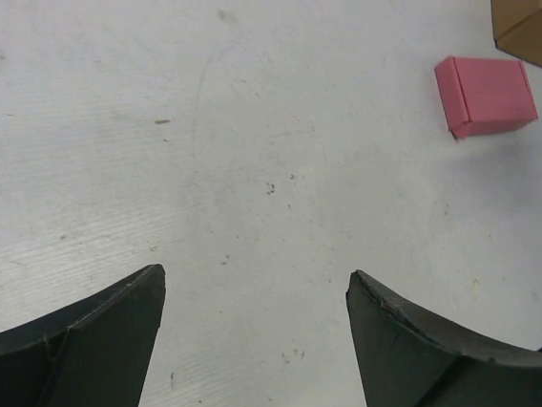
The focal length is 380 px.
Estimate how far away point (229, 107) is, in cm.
34.2
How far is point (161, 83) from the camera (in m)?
0.322
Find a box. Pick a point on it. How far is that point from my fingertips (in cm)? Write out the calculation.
Where the fingertips would meet: pixel (254, 277), depth ≈ 14.9 cm
Box: pixel (486, 95), depth ≈ 43.3 cm
Ahead = object depth − fingertip depth = 43.3 − 14.9 = 28.4 cm
Right of the fingertips ≈ 26.1 cm
Down from the fingertips ≈ -17.9 cm
Distance = √(ahead² + right² + down²) = √(28.4² + 26.1² + (-17.9)²) = 42.5 cm
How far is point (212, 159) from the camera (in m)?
0.329
